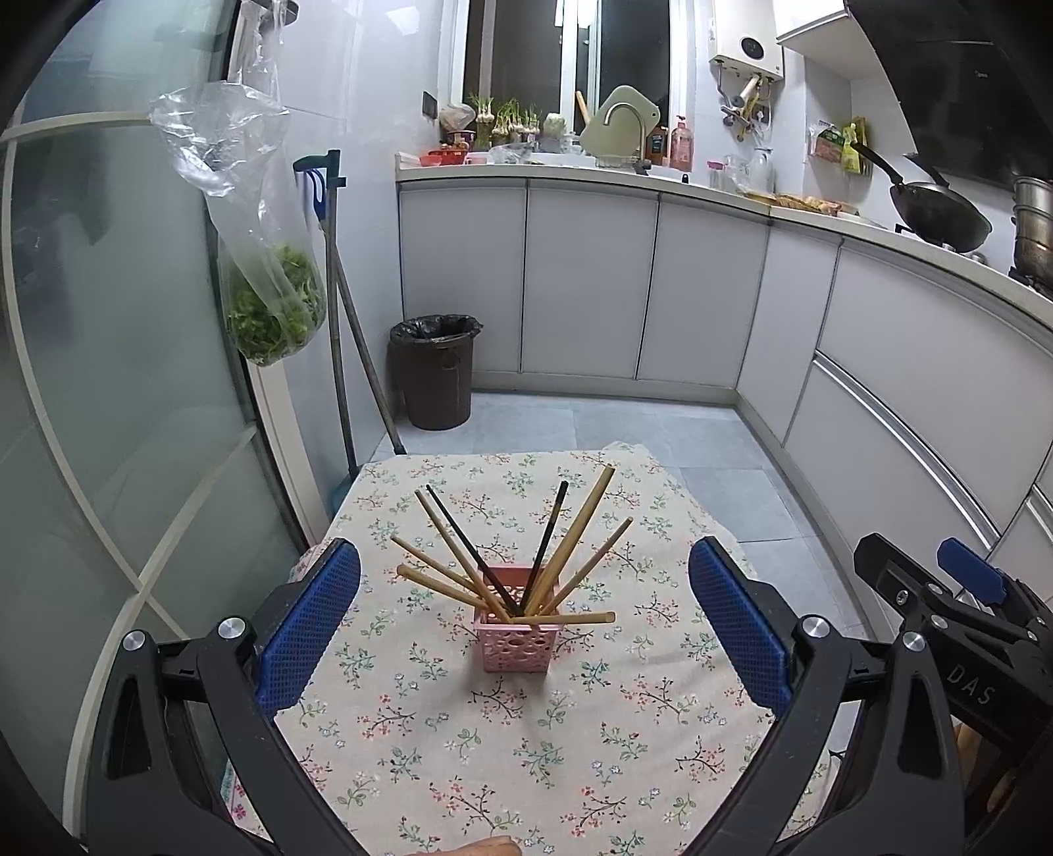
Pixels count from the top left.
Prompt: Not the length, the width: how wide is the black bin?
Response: 23.7 cm

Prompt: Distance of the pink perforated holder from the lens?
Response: 34.6 cm

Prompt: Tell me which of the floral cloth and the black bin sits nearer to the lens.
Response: The floral cloth

